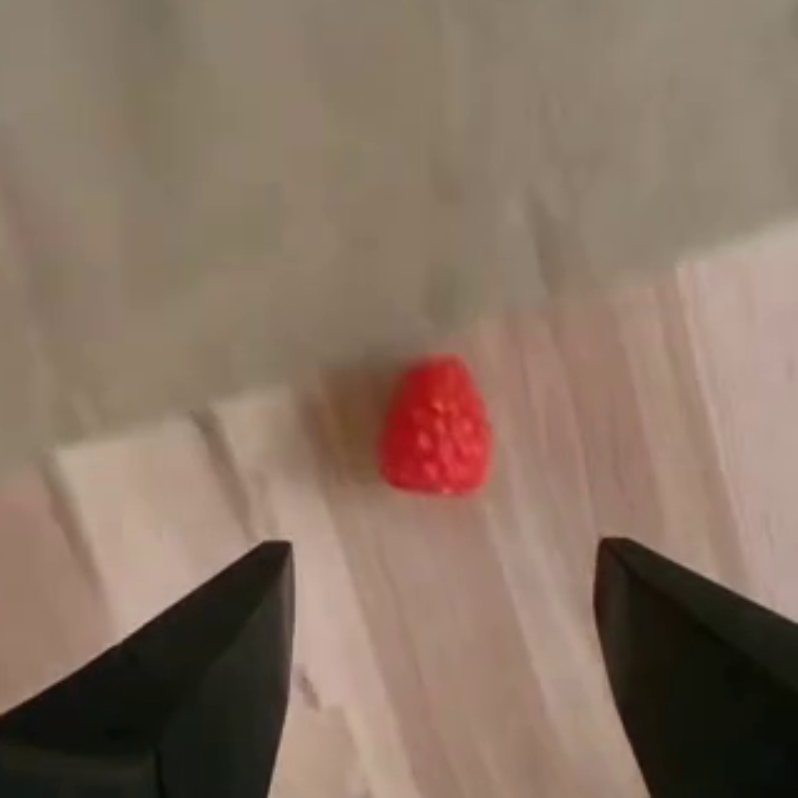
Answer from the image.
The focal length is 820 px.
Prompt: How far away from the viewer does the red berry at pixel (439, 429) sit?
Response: approximately 15.9 cm

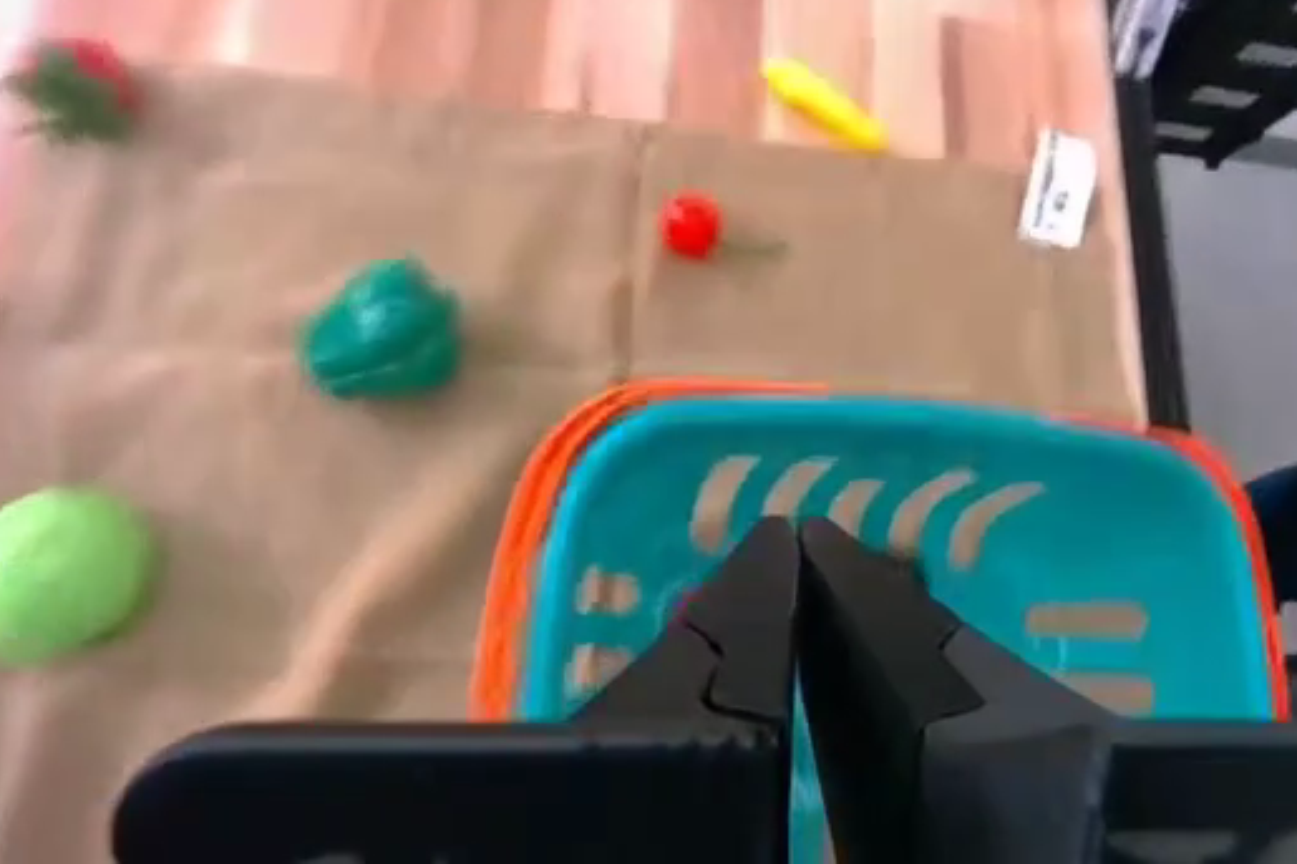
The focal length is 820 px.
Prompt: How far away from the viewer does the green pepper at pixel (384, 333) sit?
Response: approximately 27.4 cm

